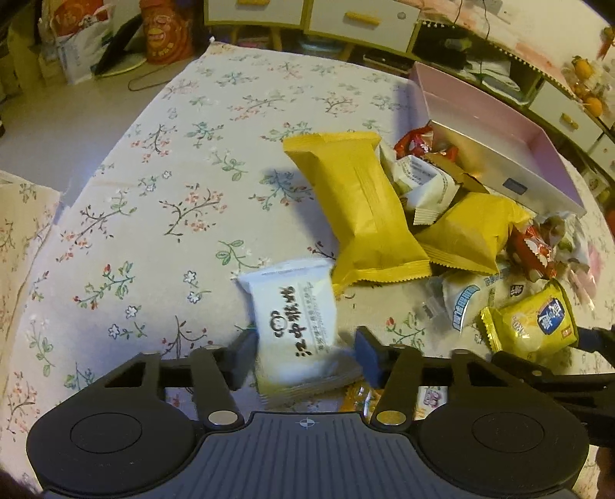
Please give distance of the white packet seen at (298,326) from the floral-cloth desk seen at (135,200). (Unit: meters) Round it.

0.17 meters

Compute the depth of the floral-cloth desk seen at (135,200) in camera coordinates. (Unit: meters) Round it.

0.20 meters

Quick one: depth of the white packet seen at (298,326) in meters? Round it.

0.16 meters

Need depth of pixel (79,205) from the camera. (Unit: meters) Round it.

0.19 meters

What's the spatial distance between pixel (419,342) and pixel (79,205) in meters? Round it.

0.29 meters

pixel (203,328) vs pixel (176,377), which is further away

pixel (203,328)

